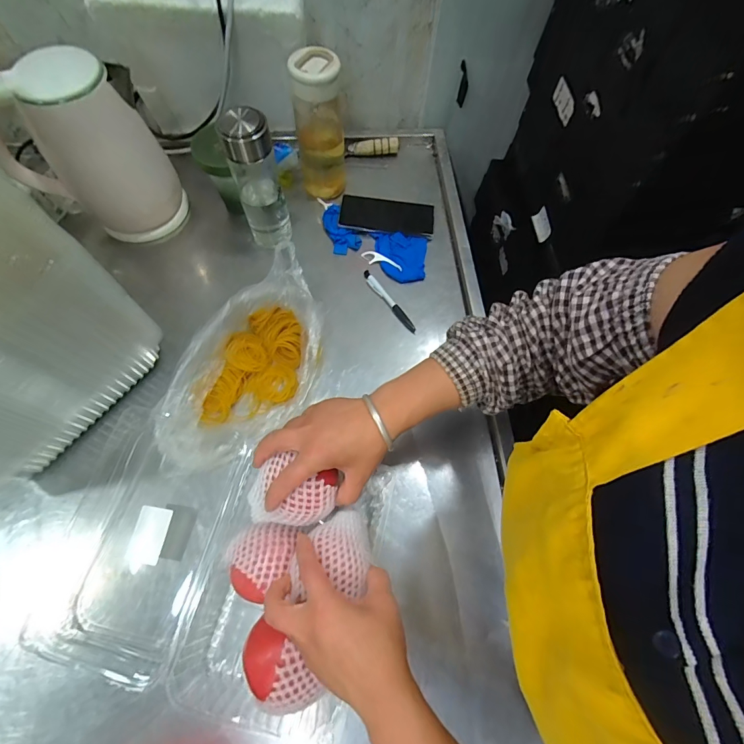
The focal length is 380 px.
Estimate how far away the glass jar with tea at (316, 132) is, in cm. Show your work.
Edge pixels: (313, 45), (320, 198)
Real span parallel to the image plane ≈ 23.8 cm
Apparent span = sqrt((320 - 313)^2 + (198 - 45)^2) = 153 px
Depth = focal length * real span / apparent span = 380 * 23.8 / 153 = 59.1 cm
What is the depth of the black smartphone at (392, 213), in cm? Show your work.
Edge pixels: (339, 212), (434, 223)
Real span parallel to the image plane ≈ 16.2 cm
Apparent span = sqrt((434 - 339)^2 + (223 - 212)^2) = 96 px
Depth = focal length * real span / apparent span = 380 * 16.2 / 96 = 64.1 cm
